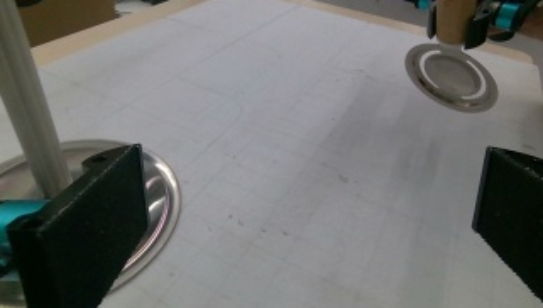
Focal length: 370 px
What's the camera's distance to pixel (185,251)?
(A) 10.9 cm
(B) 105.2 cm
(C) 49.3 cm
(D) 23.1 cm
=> (D) 23.1 cm
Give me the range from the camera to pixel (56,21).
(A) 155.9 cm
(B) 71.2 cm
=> (A) 155.9 cm
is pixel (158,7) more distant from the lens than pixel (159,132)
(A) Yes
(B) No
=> (A) Yes
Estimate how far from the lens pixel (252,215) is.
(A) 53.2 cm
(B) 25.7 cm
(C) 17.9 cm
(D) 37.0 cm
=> (B) 25.7 cm
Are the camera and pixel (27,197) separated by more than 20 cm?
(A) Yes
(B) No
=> (A) Yes
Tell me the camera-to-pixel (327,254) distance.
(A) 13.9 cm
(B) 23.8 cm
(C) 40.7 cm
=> (B) 23.8 cm
